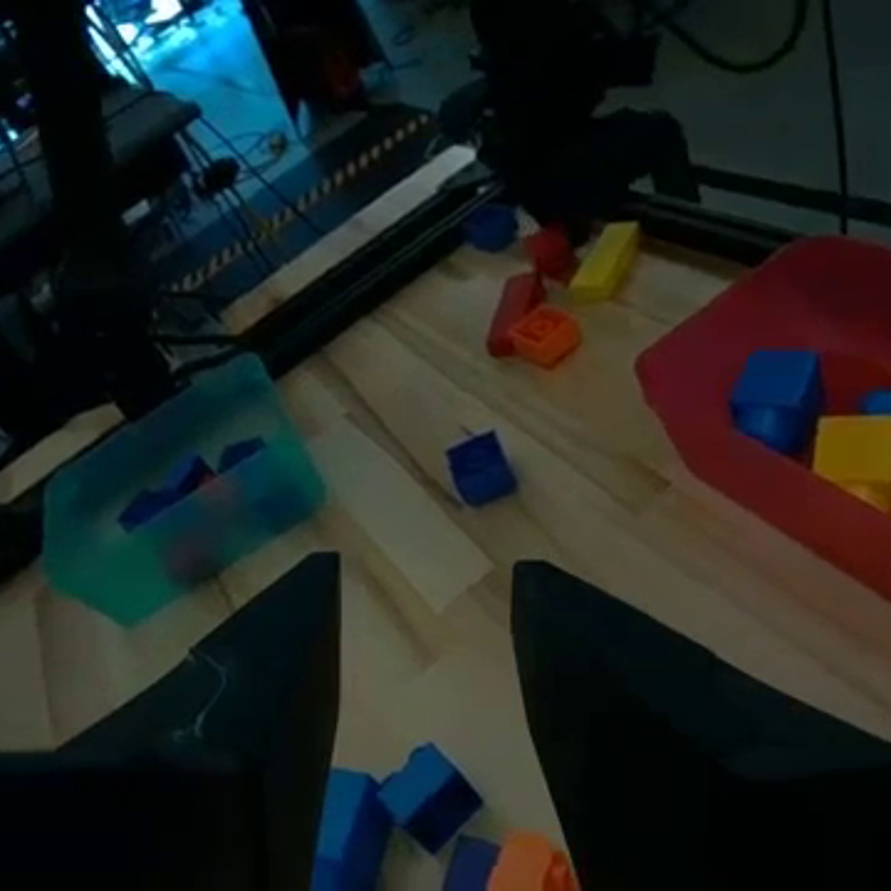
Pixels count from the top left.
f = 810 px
By how much should the gripper move forward to bring its tips level with the blue cube at pixel (431, 800)? Use a full sentence.
Answer:
Measured along the approach axis, the fingertips are short of the blue cube at pixel (431, 800) by 157 millimetres.
The red bin at pixel (842, 298) left of the gripper?
Answer:
No
The distance from the gripper fingertips to the orange cube at pixel (545, 335) is what? Use a full sentence.
Answer:
The separation between the fingertips and the orange cube at pixel (545, 335) measures 436 millimetres.
Estimate depth: the red bin at pixel (842, 298). Use a full sentence.
Answer:
The distance from the camera to the red bin at pixel (842, 298) is 402 millimetres.
Up-down offset from the TCP line to the blue cube at pixel (431, 800), per the wrist camera? Use a full sentence.
Answer:
The gripper's vertical error to the blue cube at pixel (431, 800), expressed in its own frame, is 190 millimetres down.
